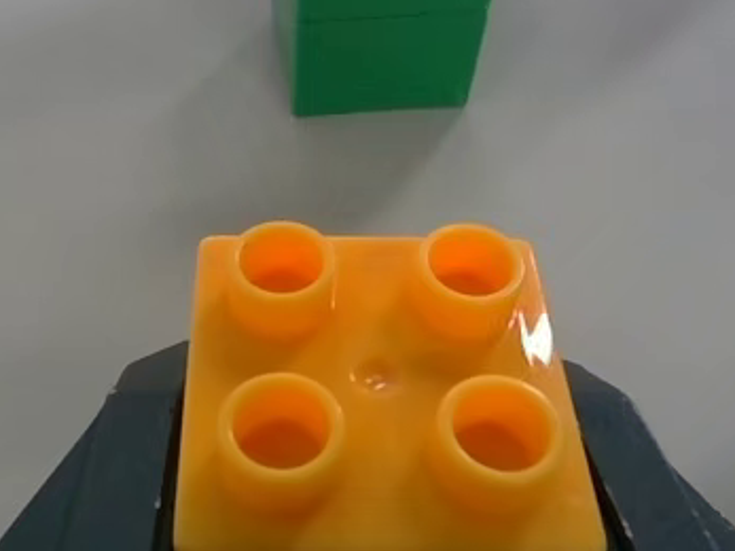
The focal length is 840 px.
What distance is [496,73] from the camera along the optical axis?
16.0 centimetres

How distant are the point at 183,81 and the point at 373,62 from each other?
3.7 centimetres

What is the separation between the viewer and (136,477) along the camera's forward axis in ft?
0.212

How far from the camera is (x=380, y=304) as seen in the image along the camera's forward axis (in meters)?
0.077

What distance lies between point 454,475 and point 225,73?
0.371ft

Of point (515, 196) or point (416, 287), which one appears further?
point (515, 196)

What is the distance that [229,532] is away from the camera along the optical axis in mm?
61

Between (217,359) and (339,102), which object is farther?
(339,102)

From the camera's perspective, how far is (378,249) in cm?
8.1

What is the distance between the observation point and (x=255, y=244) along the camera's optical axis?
7.5 centimetres

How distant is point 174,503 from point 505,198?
0.089m

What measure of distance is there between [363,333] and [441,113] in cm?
8.7

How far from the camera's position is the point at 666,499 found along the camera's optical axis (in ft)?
0.223

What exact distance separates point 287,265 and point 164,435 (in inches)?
0.75

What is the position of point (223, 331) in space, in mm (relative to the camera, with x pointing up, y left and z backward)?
(-5, 13, -73)

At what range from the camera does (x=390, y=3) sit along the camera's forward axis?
5.35 inches

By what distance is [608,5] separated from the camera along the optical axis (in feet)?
0.566

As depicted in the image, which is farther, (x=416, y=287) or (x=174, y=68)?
(x=174, y=68)

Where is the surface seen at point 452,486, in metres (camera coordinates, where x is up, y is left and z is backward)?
(-0.016, -0.006, -0.064)

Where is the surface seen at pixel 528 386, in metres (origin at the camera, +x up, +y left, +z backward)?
(-0.009, -0.012, -0.066)
